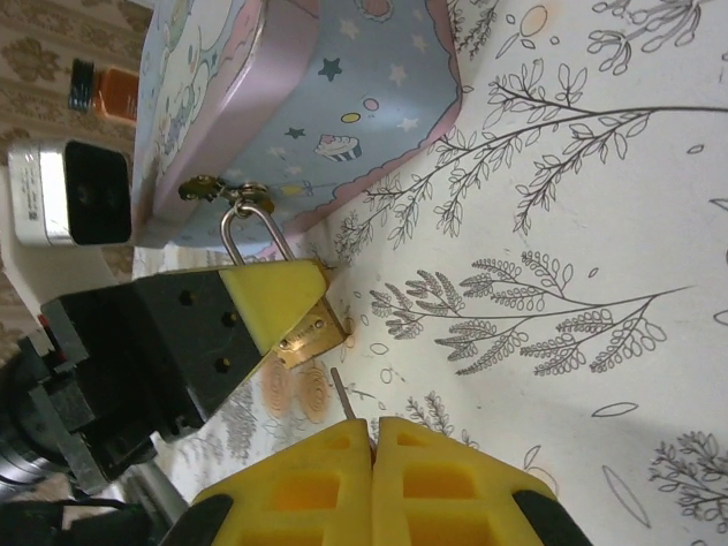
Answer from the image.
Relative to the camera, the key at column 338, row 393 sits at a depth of 19.5 cm.
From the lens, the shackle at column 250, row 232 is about 23.1 cm away.
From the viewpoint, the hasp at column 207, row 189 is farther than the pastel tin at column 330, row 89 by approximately 4.2 cm.
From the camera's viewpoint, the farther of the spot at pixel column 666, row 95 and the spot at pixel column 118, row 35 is the spot at pixel column 118, row 35.
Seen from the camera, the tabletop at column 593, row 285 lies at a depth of 11.2 cm.
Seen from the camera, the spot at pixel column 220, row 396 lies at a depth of 16.8 cm.
